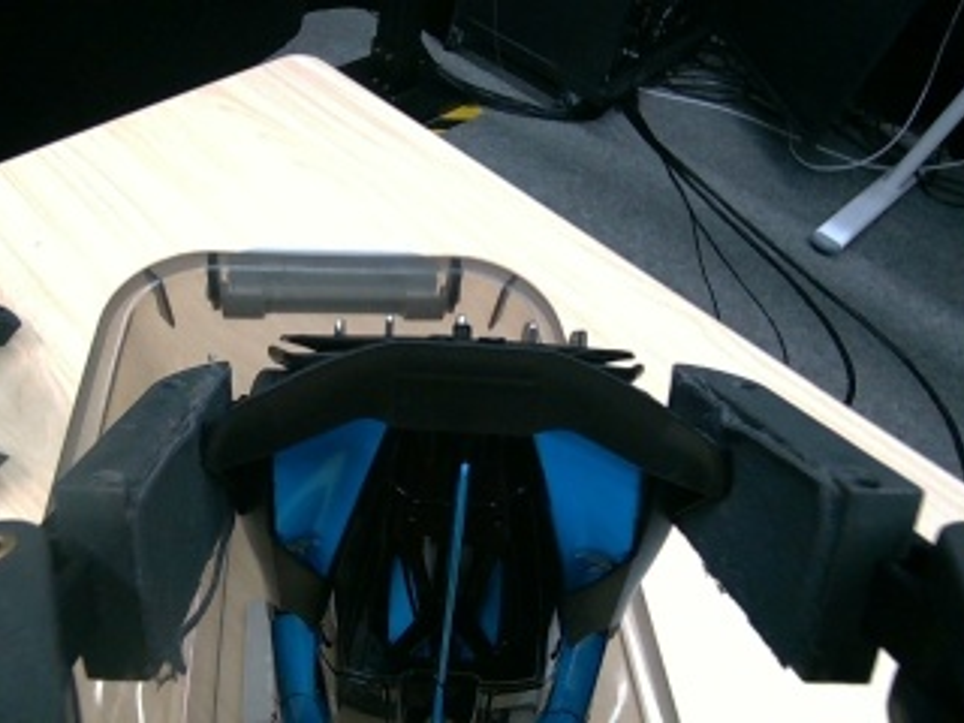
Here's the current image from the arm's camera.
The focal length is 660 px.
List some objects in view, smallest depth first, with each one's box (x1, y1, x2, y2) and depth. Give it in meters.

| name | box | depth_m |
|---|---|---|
| clear plastic bin | [60, 253, 675, 723] | 0.253 |
| black cable | [434, 63, 596, 120] | 1.688 |

